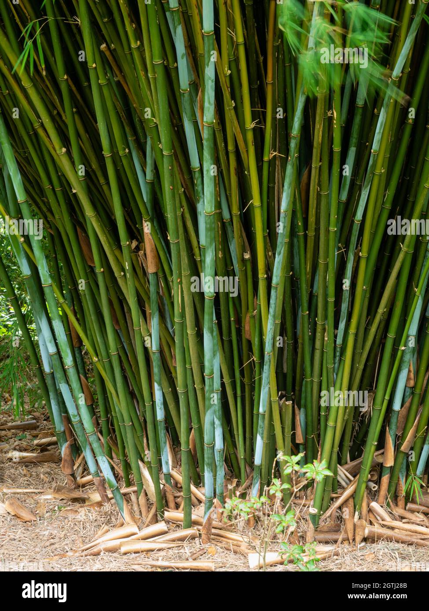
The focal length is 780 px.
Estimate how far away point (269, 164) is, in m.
2.716
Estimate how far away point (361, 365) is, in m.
2.899
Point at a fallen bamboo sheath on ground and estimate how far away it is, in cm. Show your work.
Pixel: (281, 560)
Edges: (248, 562), (338, 550)
Size in pixels = √((338 - 248)² + (562 - 550)²) = 91 px
Physical size ≈ 32.0 cm
Distance from the camera = focal length · physical size / size in pixels = 780 · 32.0 / 91 = 274.3 cm
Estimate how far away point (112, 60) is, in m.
2.685
